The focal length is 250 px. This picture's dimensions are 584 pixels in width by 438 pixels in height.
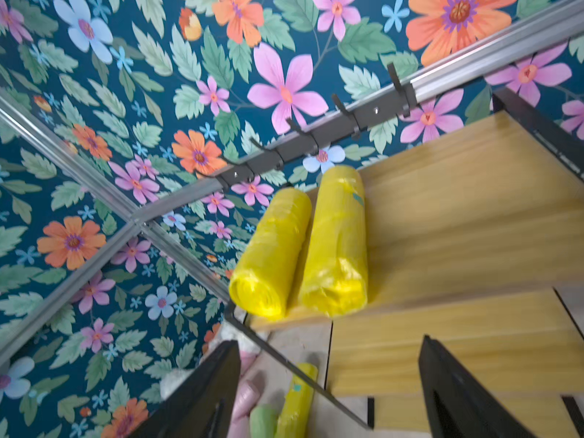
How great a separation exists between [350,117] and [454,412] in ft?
1.105

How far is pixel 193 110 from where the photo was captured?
0.473 meters

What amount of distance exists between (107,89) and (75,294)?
18.00 inches

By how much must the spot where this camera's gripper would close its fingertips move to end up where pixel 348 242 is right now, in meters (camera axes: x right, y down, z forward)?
(0.031, -0.032, 0.087)

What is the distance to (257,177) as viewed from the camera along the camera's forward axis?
544mm

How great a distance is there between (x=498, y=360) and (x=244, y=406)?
51.3 centimetres

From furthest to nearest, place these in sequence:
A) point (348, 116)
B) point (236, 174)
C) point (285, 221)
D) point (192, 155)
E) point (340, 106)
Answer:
point (192, 155)
point (236, 174)
point (348, 116)
point (340, 106)
point (285, 221)

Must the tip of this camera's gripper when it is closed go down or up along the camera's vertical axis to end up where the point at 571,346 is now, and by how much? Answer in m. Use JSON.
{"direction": "down", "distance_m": 0.069}

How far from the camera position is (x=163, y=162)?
1.948 ft

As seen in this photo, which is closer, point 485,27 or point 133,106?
point 485,27

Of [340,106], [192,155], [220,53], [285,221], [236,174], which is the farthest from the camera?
[192,155]

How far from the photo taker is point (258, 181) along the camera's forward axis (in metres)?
0.550

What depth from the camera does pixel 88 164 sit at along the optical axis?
2.246ft

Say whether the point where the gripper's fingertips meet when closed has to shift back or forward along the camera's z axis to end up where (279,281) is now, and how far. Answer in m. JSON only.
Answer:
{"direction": "forward", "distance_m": 0.113}

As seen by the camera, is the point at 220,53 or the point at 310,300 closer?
the point at 310,300

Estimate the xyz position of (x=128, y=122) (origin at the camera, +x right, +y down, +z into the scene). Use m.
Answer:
(-0.328, -0.184, 0.543)

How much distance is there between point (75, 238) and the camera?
0.679 meters

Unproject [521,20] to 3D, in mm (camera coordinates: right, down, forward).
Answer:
(258, -208, 240)

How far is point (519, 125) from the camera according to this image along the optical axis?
210 mm

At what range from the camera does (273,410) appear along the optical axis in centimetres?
51.4

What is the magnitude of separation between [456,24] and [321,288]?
1.094 ft

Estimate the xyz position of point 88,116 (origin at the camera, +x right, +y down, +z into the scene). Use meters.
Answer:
(-0.418, -0.200, 0.568)

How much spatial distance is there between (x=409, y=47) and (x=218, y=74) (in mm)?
291

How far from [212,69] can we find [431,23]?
12.65 inches

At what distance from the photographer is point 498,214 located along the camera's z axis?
0.165 metres

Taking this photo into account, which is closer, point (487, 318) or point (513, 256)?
point (513, 256)

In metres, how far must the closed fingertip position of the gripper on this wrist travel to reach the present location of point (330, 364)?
0.298
